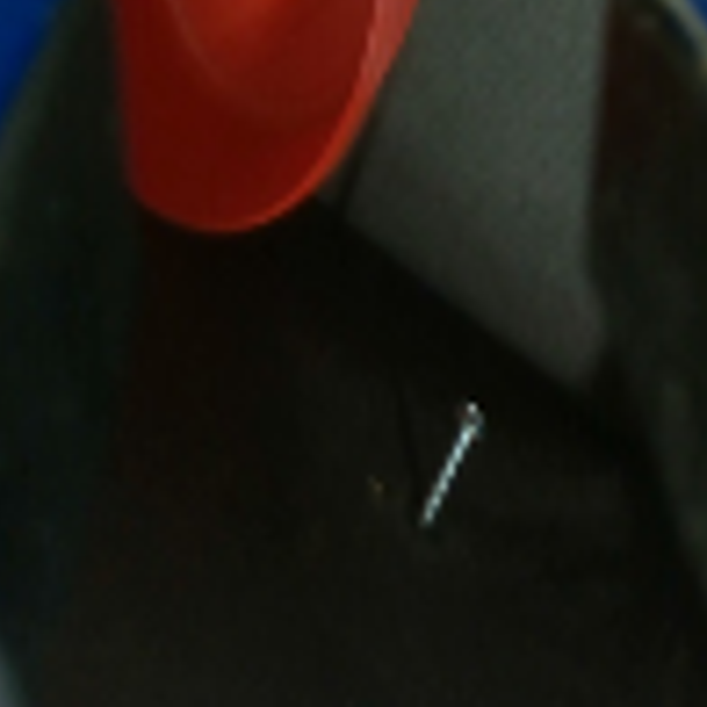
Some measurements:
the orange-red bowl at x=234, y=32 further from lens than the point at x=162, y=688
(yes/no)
yes

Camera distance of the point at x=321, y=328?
23.4 cm

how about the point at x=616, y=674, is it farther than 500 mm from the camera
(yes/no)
no

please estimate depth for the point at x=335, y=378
22.3 cm

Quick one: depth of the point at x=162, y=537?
16.1 cm

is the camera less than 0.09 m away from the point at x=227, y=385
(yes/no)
no

